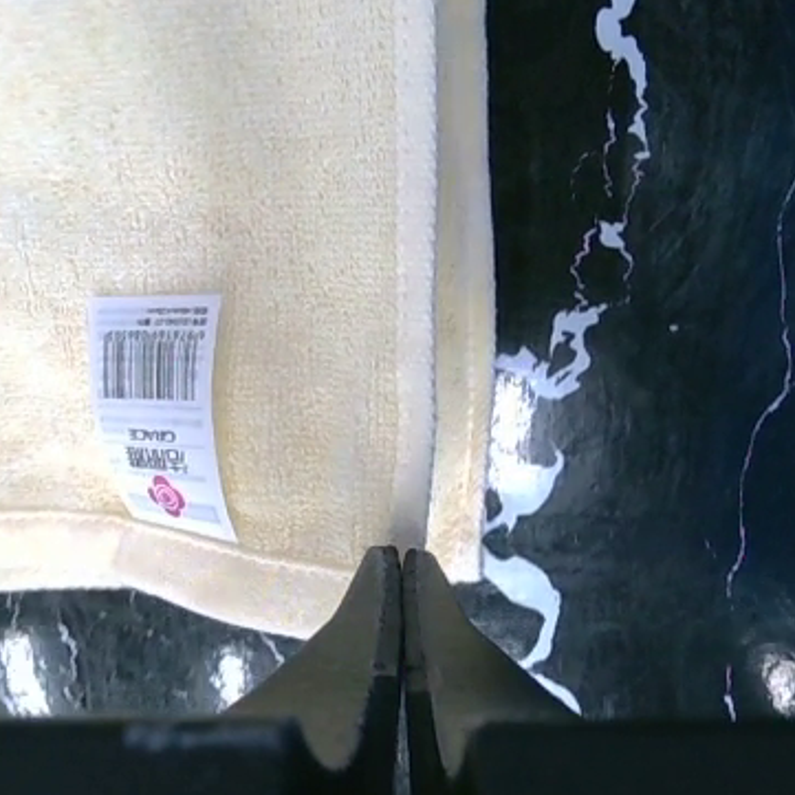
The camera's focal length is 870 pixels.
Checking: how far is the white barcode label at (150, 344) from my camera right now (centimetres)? approx. 18 centimetres
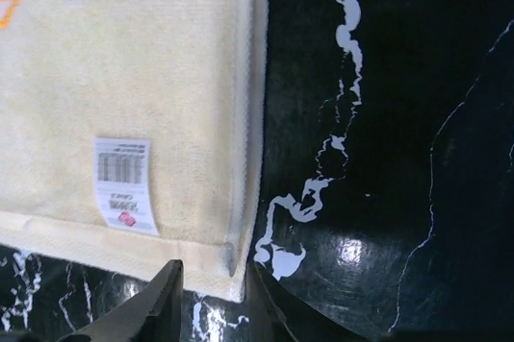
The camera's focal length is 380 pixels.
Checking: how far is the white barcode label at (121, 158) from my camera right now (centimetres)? approx. 17 centimetres
